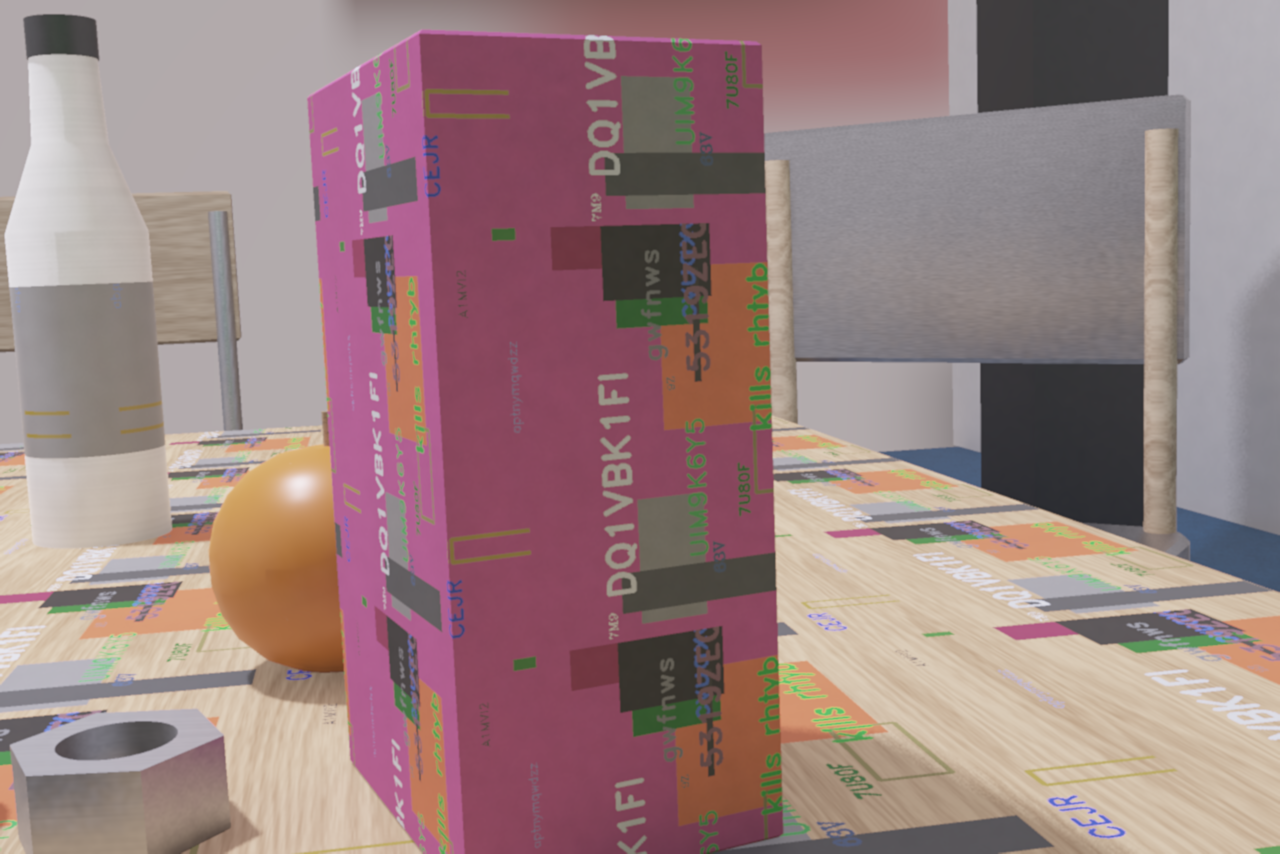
<question>Roughly how far is the box near x=553, y=439 from the nut near x=124, y=791 in the actual scene in mm?</question>
<answer>The distance of the box near x=553, y=439 from the nut near x=124, y=791 is about 112 millimetres.</answer>
<question>depth of the bottle near x=83, y=312
Measure in mm.</question>
<answer>From the viewpoint of this photo, the bottle near x=83, y=312 is 604 millimetres away.</answer>
<question>What distance separates the spot at x=652, y=830 from the camera in mm?</question>
<answer>In this image, the depth of the spot at x=652, y=830 is roughly 266 millimetres.</answer>
<question>Checking: how far is the nut near x=124, y=791 from my camera right now in mm?</question>
<answer>Seen from the camera, the nut near x=124, y=791 lies at a depth of 273 millimetres.</answer>
<question>So how far away from us is the spot at x=399, y=746 in this picture in mm?</question>
<answer>As far as I can tell, the spot at x=399, y=746 is 287 millimetres from the camera.</answer>
